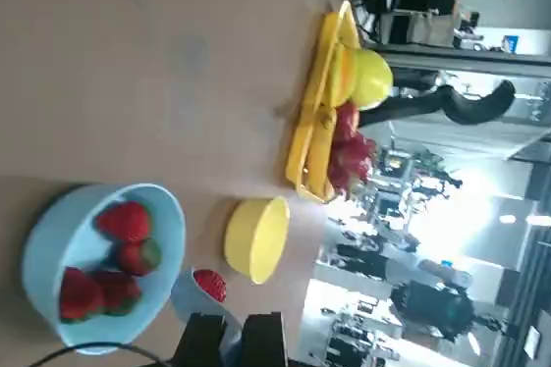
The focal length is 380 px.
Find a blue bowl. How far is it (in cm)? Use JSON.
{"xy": [100, 264], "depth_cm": 28.2}
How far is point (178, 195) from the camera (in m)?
0.371
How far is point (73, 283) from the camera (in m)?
0.243
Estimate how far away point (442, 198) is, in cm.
597.5
